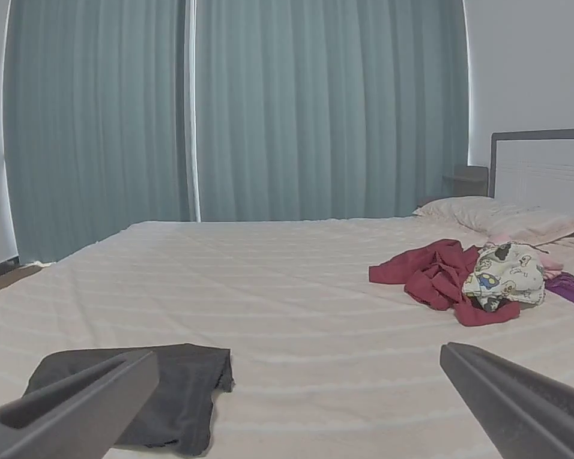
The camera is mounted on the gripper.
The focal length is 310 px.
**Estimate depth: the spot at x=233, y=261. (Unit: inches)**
Depth: 41.2 inches.

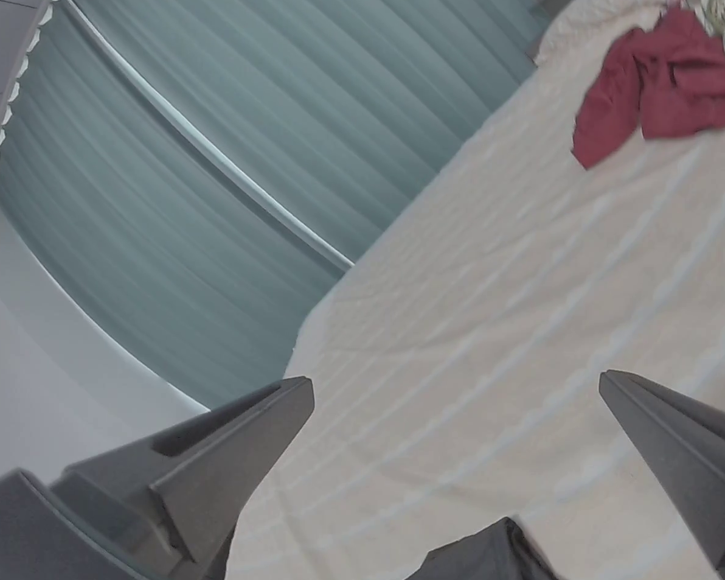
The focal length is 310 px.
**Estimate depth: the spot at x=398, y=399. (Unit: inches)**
Depth: 19.2 inches.

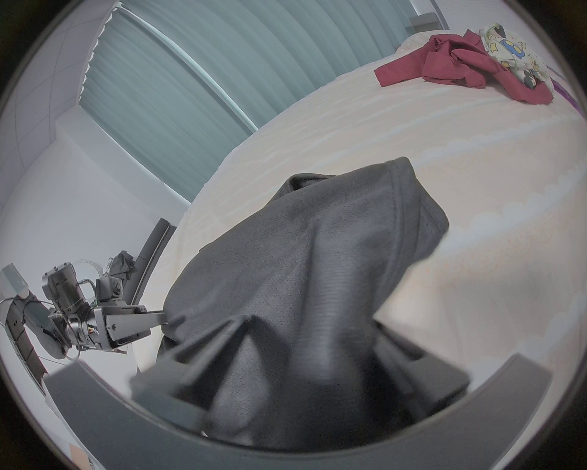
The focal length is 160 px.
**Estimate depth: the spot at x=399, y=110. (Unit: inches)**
Depth: 6.5 inches.

